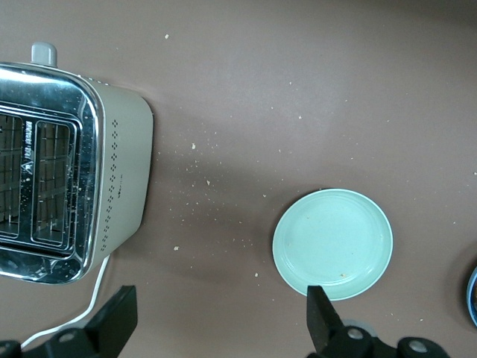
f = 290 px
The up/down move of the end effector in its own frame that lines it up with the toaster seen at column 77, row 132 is 0.10 m up.
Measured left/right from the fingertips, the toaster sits 0.16 m left.
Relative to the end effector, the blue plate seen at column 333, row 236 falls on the right.
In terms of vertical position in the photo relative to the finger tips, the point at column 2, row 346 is further down.
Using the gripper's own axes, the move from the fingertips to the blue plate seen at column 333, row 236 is 0.17 m right, 0.06 m down and 0.33 m forward.
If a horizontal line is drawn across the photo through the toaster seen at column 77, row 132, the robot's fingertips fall below it.
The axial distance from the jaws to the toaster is 0.15 m.
